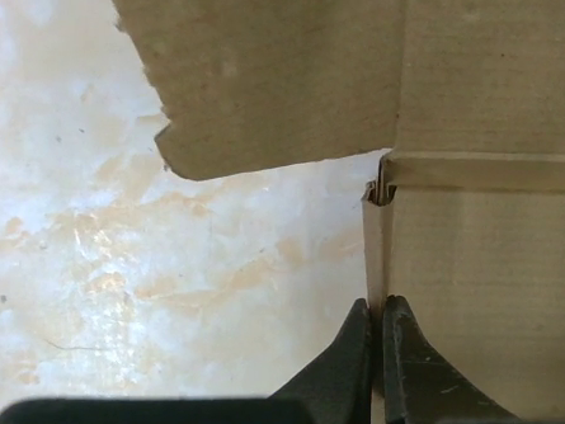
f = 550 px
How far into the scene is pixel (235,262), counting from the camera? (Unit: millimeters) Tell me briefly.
From the viewpoint of this photo, pixel (235,262) is 194 mm away.
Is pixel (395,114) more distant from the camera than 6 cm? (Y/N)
Y.
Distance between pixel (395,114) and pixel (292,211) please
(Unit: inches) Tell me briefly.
Measured in 3D, the distance from pixel (395,114) to pixel (292,211) is 3.0 in.
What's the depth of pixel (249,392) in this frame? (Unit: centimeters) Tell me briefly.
Relative to the camera, pixel (249,392) sits at a depth of 19.8 cm.
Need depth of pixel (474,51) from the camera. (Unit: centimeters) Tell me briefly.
Pixel (474,51) sits 10.9 cm from the camera.
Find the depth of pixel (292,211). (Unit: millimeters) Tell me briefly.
The distance from the camera to pixel (292,211) is 190 mm.
